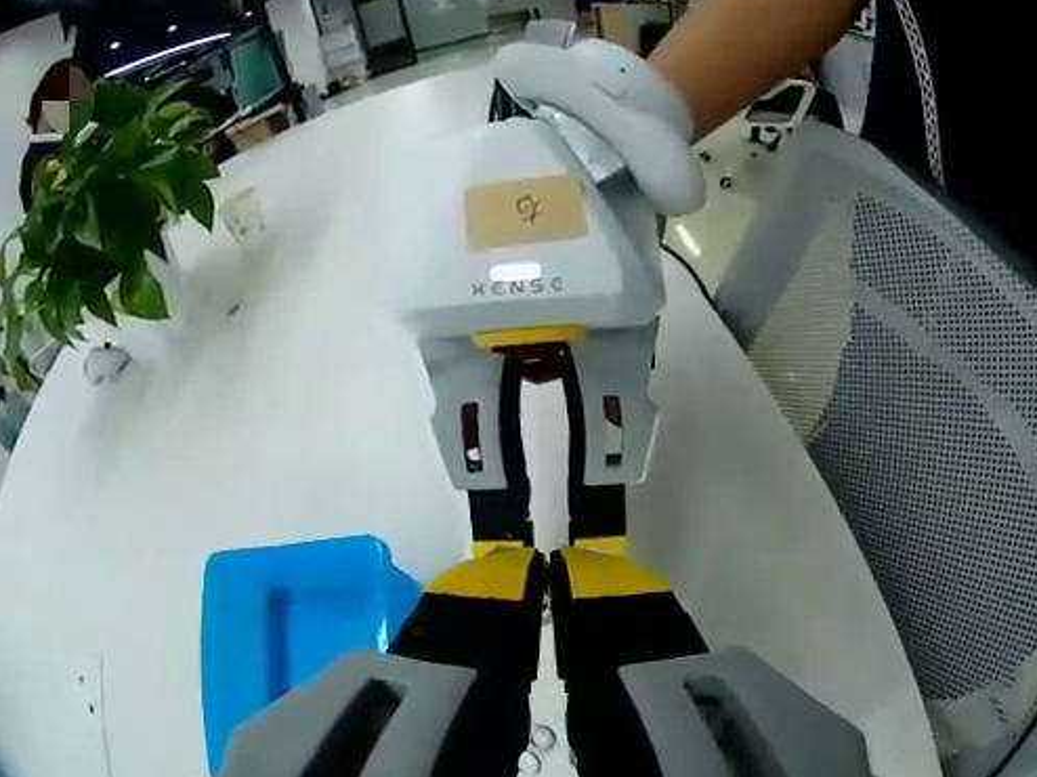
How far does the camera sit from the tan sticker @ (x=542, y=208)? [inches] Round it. Estimated at 4in.
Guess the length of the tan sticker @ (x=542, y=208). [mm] Approximately 25mm.
